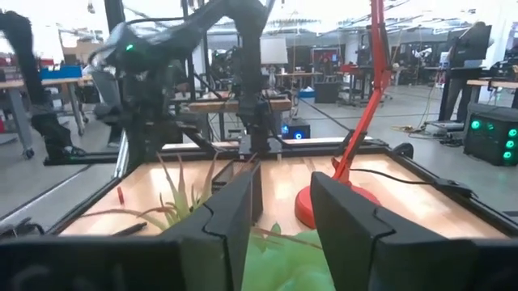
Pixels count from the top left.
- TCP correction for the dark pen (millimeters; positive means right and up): [-213, -230]
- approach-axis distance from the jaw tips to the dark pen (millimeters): 270
